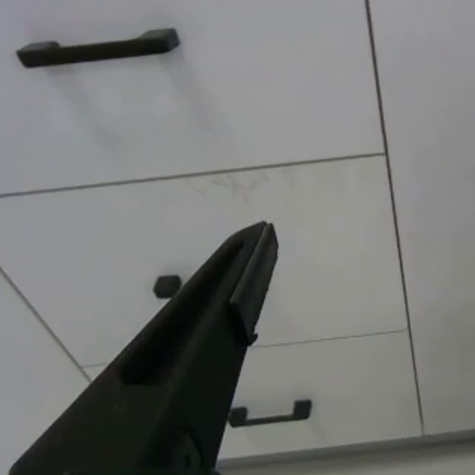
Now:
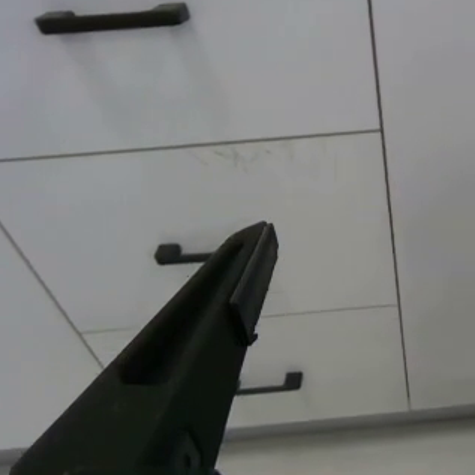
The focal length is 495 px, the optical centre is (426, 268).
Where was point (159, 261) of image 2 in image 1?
[158, 294]
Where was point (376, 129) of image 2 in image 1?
[381, 152]
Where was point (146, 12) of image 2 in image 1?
[132, 40]
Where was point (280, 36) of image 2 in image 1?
[276, 60]
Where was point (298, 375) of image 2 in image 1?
[307, 403]
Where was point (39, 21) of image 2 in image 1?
[21, 54]
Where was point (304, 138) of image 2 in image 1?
[305, 164]
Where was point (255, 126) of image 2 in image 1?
[253, 153]
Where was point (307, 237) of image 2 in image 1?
[312, 265]
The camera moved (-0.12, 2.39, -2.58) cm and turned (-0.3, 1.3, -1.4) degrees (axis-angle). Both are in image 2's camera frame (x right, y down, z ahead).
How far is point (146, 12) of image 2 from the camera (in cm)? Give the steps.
Match in image 1: (132, 40)
Lens distortion: small
Corrected for the turn = (132, 40) rotated by (0.3, -1.3, 1.4) degrees = (122, 26)
Shift in x = 122 - 146 = -24 px
Pixels from centre = 122 - 426 = -304 px
Depth = (focal length * move right - pixels from centre * move ahead) / shift = (495 * (-0.12) - (-304) * (-2.58)) / (-24) = (-59.4 - 784.32) / (-24) = -843.72 / (-24) = 35.2 cm
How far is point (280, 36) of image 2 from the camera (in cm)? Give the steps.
Match in image 1: (276, 60)
Lens distortion: small
Corrected for the turn = (276, 60) rotated by (0.3, -1.3, 1.4) degrees = (269, 52)
Shift in y = 52 - 36 = 16 px
Pixels from centre = 52 - 268 = -216 px
Depth = (focal length * move down - pixels from centre * move ahead) / shift = (495 * 2.39 - (-216) * (-2.58)) / 16 = (1183.05 - 557.28) / 16 = 625.77 / 16 = 39.1 cm
